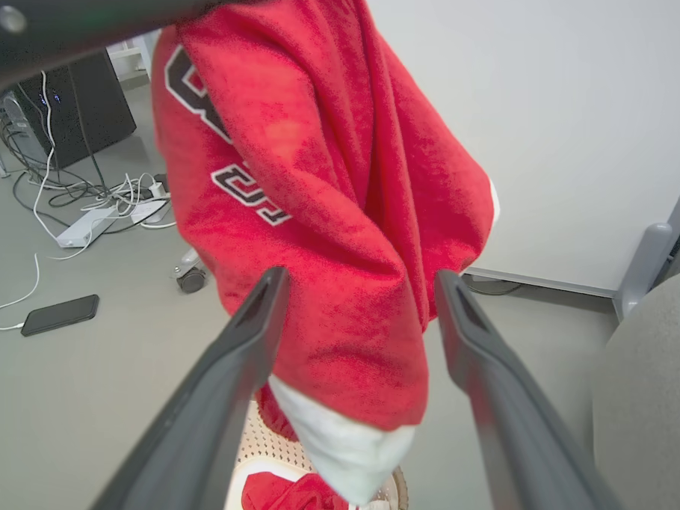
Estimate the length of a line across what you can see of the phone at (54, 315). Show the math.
Actual size ~ 16.7 cm
Endpoints: (24, 324), (97, 305)
Apparent size = sqrt((97 - 24)**2 + (324 - 305)**2) = 75 px
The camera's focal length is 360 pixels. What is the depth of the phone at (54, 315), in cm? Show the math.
Distance from the camera = focal length * actual size / apparent size = 360 * 16.7 / 75 = 80.2 cm
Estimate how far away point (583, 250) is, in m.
0.67
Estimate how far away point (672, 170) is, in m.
0.55
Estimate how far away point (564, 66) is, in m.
0.52
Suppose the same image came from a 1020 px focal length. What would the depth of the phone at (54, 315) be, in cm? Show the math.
Distance from the camera = focal length * actual size / apparent size = 1020 * 16.7 / 75 = 227.1 cm
